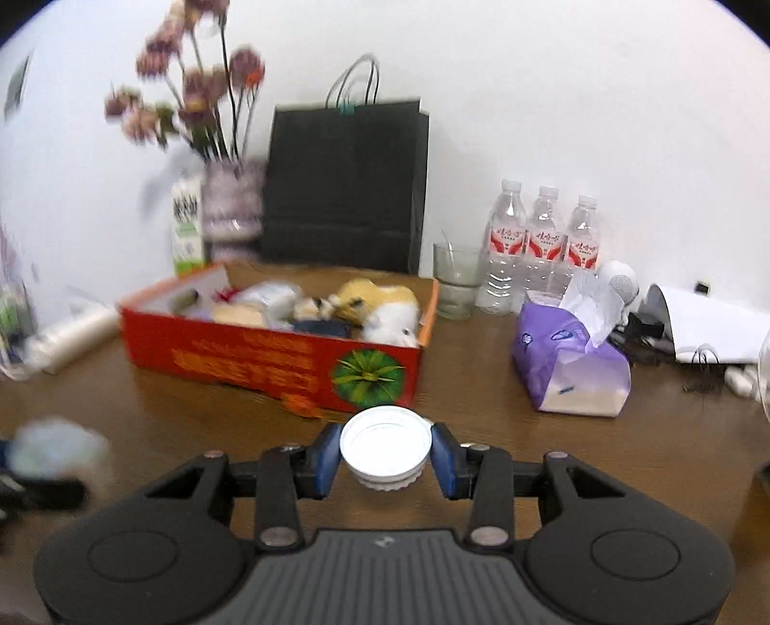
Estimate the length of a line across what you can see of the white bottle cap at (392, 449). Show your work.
Physical span ≈ 3.2 cm
Edge pixels: (342, 431), (425, 462)
Apparent span = √((425 − 342)² + (462 − 431)²) = 89 px
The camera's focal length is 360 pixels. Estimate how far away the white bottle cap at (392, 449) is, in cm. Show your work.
Depth = focal length × physical span ÷ apparent span = 360 × 3.2 ÷ 89 = 12.9 cm
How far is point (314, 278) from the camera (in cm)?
48.0
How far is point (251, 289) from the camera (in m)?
0.456
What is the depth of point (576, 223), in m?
0.494
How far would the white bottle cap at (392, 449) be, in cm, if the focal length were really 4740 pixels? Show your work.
Depth = focal length × physical span ÷ apparent span = 4740 × 3.2 ÷ 89 = 170.4 cm
